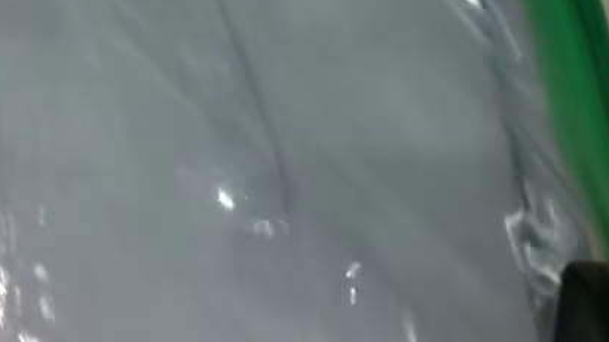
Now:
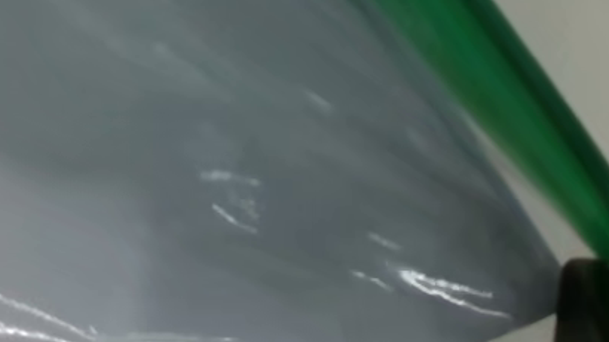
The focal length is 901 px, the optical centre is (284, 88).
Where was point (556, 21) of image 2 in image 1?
out of view
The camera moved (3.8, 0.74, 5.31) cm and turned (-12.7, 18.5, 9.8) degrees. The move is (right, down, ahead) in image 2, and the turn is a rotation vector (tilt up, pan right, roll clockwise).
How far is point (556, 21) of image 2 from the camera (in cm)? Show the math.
In image 1: out of view, so can't triangulate
Depth by eye ≈ 16.9 cm
